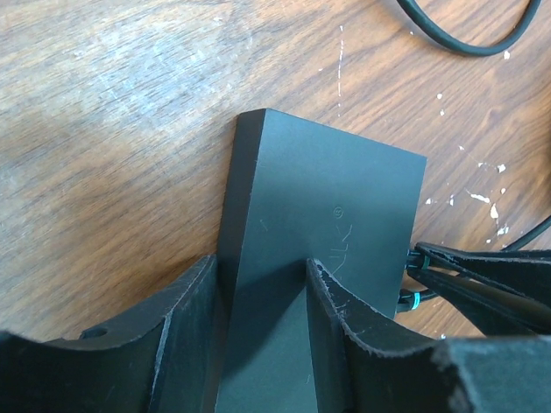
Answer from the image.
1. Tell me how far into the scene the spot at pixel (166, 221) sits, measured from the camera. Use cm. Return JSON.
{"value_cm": 14.2}
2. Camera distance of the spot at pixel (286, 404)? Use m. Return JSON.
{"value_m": 0.157}
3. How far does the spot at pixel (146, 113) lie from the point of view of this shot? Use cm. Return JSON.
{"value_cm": 13.2}
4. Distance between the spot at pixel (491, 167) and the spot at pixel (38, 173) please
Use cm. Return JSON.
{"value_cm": 28.4}
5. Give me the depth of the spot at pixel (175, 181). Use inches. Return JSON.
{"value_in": 5.6}
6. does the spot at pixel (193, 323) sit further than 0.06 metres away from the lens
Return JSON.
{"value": true}
